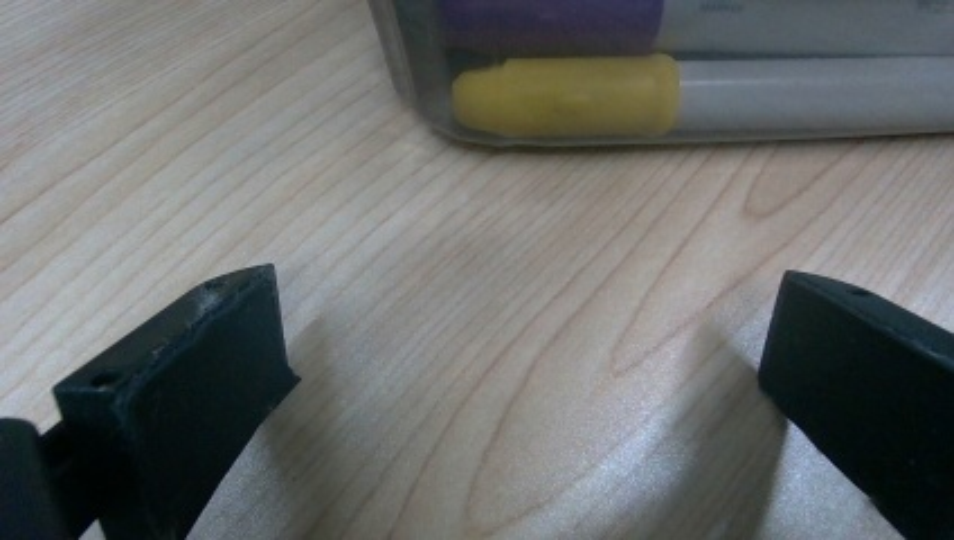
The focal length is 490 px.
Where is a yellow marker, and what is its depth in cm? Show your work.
Location: (534, 97)
Edges: (453, 95), (678, 95)
Size in pixels = 678 - 453 = 225 px
Physical size: about 4.8 cm
Depth = focal length * physical size / size in pixels = 490 * 4.8 / 225 = 10.5 cm
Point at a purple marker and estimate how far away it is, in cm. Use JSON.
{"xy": [491, 28], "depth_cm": 9.2}
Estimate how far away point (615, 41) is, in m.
0.10
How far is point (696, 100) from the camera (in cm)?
10.5
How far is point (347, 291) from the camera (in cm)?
10.5
